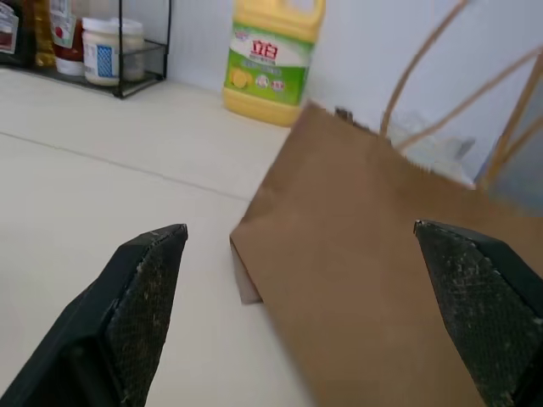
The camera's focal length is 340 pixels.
<question>What distance is there between the surface at (520, 298) and the surface at (238, 23) (millimetres)? Just the number.</question>
<answer>588</answer>
<question>hey which is further back, the surface at (126, 25) or the surface at (520, 298)</question>
<answer>surface at (126, 25)</answer>
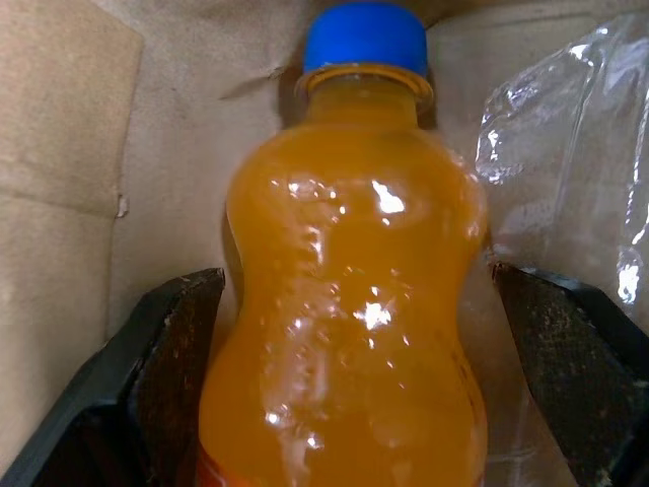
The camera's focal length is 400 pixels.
<question>What distance is there between the surface at (384, 57) and the surface at (159, 178) (millimetres)? Just the number.</question>
<answer>57</answer>
<question>hey which is further back, the surface at (567, 422) or the surface at (163, 129)</question>
<answer>surface at (163, 129)</answer>
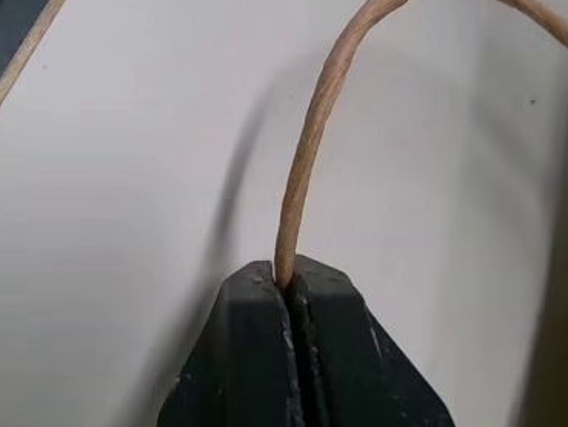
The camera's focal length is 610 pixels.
<question>What distance is there between the surface at (250, 57) and the surface at (517, 85) (millimetres)? Just the number.</question>
<answer>75</answer>
<question>hey which is further back, the surface at (126, 71) or the surface at (490, 77)</question>
<answer>surface at (490, 77)</answer>
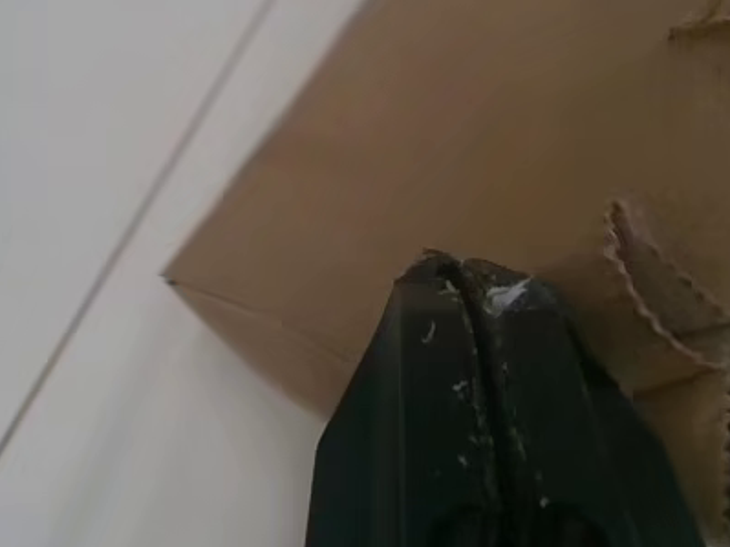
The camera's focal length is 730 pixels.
<question>What distance is there between the surface at (630, 286) and the surface at (721, 266) (millimetres)? Just the number.</question>
<answer>11</answer>
<question>hey which is further back, the surface at (136, 174) or the surface at (346, 394)</question>
<answer>surface at (136, 174)</answer>
